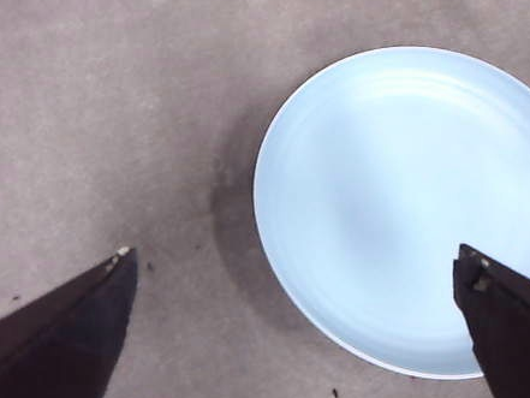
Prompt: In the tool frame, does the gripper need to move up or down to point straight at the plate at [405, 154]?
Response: down

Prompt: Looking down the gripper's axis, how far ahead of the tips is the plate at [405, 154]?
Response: approx. 0.216m

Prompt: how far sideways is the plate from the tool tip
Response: 0.071m right

